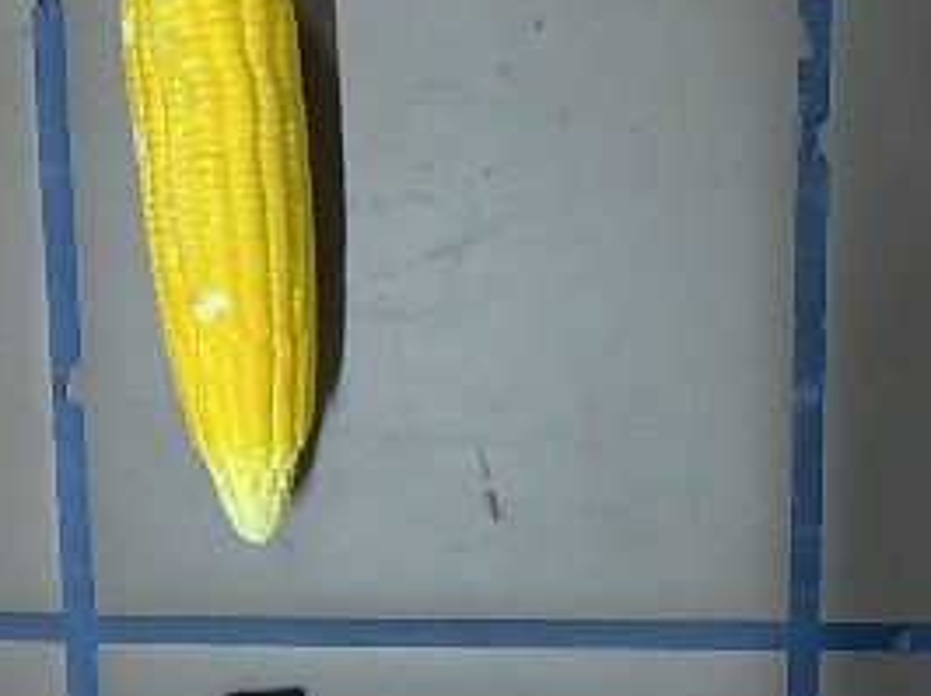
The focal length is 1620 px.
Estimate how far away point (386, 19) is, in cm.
50.0
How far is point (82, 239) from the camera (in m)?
0.514
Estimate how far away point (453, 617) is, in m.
0.532
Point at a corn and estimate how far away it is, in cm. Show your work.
Location: (211, 47)
Edges: (147, 254), (314, 233)
Size in pixels = √((314 - 147)² + (254 - 233)²) = 168 px
Physical size ≈ 4.9 cm
Distance from the camera = focal length × physical size / size in pixels = 1620 × 4.9 / 168 = 47.3 cm
